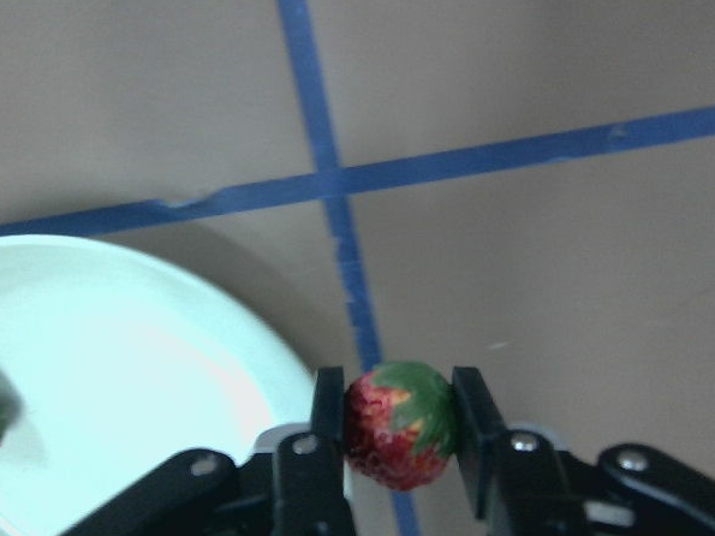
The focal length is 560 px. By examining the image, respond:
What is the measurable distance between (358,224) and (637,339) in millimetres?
111

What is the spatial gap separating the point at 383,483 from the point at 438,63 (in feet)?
0.401

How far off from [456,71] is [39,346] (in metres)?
0.182

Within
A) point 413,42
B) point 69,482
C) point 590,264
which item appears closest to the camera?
point 413,42

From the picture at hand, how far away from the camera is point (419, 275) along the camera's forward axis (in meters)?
0.198

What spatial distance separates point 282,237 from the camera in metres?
0.195

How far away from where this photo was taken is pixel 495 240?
193 mm

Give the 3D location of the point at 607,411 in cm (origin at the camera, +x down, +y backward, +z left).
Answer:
(5.6, -21.8, -9.7)

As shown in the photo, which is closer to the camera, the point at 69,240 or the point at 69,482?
the point at 69,240

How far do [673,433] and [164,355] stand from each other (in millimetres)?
200

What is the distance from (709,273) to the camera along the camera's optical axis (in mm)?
195

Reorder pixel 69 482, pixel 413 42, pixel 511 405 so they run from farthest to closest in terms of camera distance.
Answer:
pixel 69 482, pixel 511 405, pixel 413 42

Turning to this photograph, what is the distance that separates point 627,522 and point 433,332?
11.1 centimetres

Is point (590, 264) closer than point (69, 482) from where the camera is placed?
Yes

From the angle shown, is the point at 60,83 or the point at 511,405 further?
the point at 511,405

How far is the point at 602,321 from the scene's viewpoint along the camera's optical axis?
0.203 meters

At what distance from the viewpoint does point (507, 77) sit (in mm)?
174

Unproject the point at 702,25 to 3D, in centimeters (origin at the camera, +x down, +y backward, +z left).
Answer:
(-7.2, -16.6, -10.3)

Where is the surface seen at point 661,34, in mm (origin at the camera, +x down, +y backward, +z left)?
(-70, -167, -91)

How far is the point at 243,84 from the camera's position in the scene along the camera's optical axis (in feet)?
0.582

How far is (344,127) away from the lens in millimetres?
181

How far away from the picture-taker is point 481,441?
0.117 m

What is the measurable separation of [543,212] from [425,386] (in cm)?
8.5
